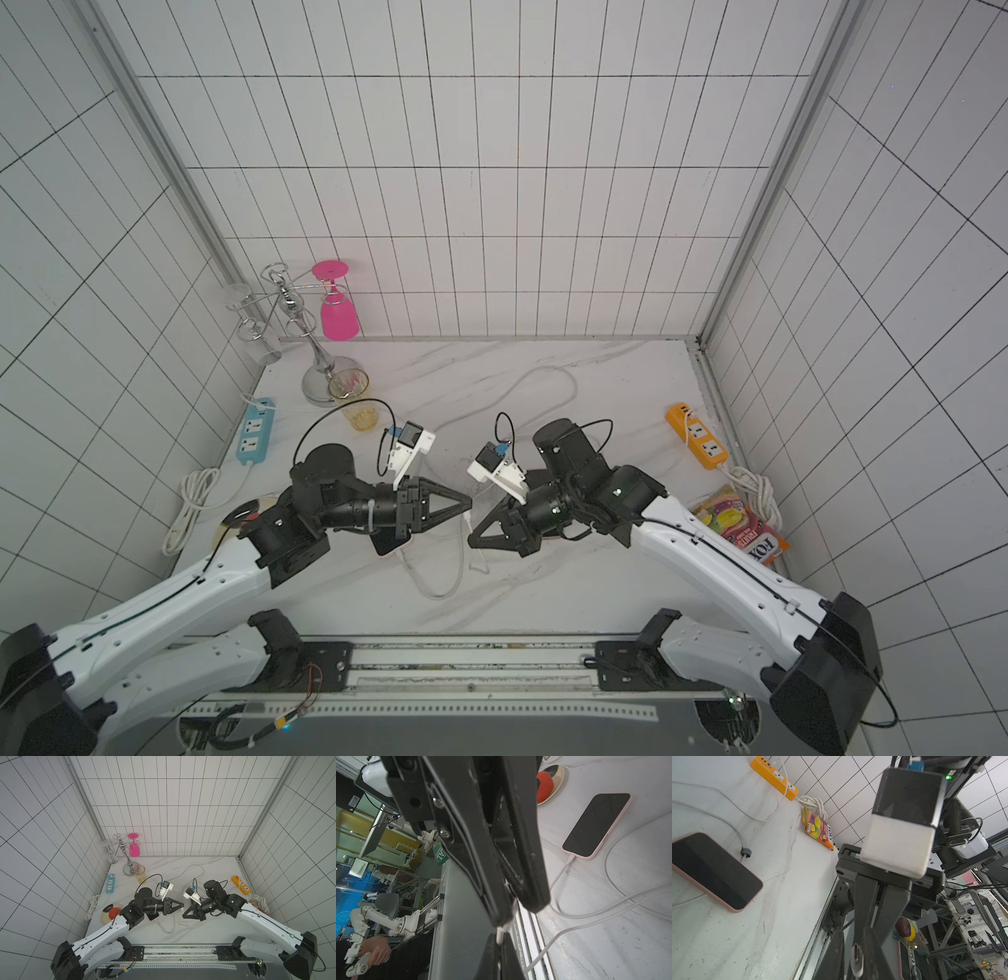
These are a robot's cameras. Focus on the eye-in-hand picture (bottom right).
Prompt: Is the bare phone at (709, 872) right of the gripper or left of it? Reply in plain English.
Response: The side of the gripper that the bare phone at (709, 872) is on is the left.

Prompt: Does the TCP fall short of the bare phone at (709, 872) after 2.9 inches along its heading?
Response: Yes.

